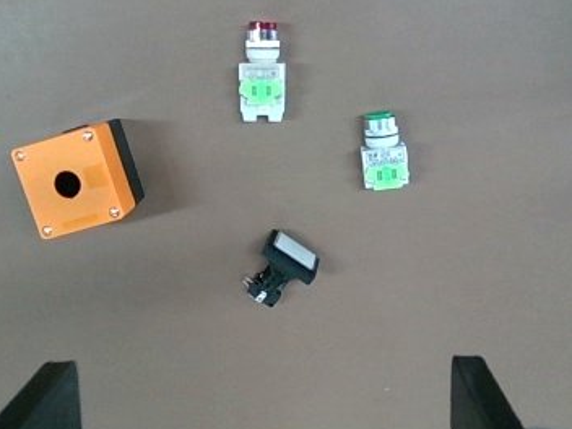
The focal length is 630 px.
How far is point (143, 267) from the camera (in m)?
0.569
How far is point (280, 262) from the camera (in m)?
0.530
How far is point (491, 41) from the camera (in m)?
0.532
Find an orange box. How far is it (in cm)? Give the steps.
Position in the image: (78, 176)
Edges: (26, 197), (131, 162)
Size in the image = sqrt((131 - 26)**2 + (197 - 162)**2) = 111 px
Real size ~ 8.6 cm
Distance from the camera = focal length * real size / size in the image = 630 * 8.6 / 111 = 48.8 cm
